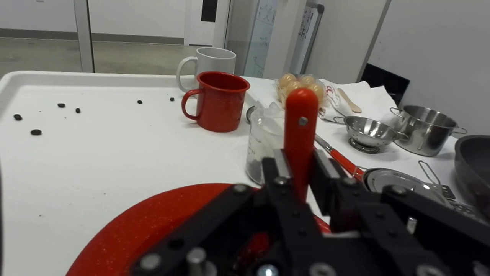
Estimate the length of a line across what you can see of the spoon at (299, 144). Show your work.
Real span: about 1.7 cm
Opposite edges: (283, 144), (313, 145)
Span in pixels = sqrt((313 - 283)^2 + (145 - 144)^2) = 30 px
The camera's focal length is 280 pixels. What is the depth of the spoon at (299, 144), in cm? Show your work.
Distance from the camera = focal length * real span / span in pixels = 280 * 1.7 / 30 = 15.9 cm
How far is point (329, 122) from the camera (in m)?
0.583
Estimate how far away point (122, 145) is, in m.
0.399
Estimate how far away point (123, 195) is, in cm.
31.9
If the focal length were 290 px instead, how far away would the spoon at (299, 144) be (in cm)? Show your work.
Distance from the camera = focal length * real span / span in pixels = 290 * 1.7 / 30 = 16.4 cm
